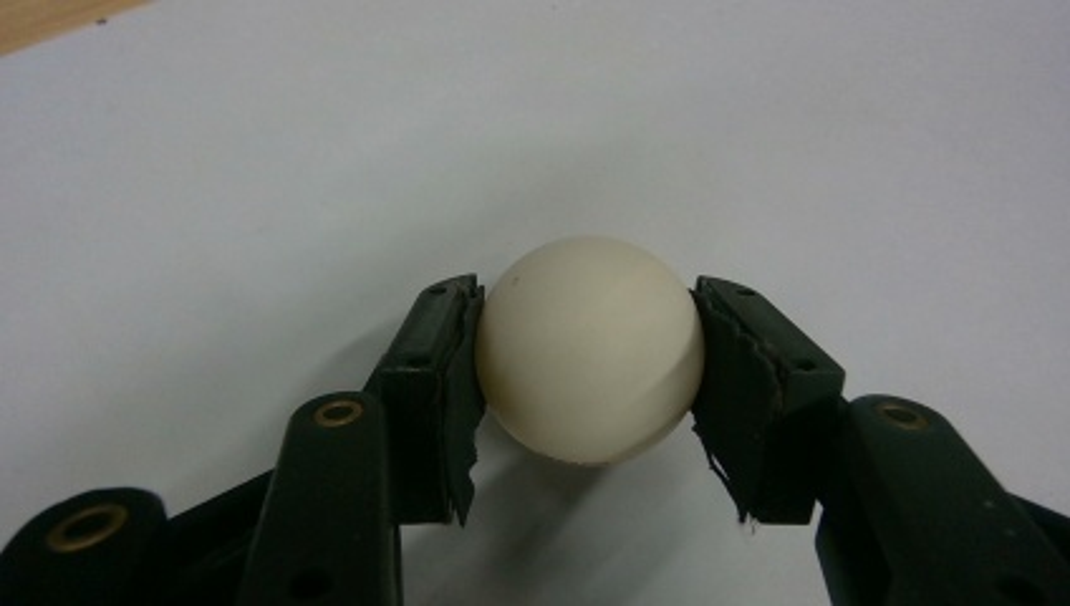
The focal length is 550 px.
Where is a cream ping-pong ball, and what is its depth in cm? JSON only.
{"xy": [589, 334], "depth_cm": 7.2}
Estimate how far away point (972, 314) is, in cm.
14.2
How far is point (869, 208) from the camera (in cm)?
15.4
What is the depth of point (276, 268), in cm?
12.8
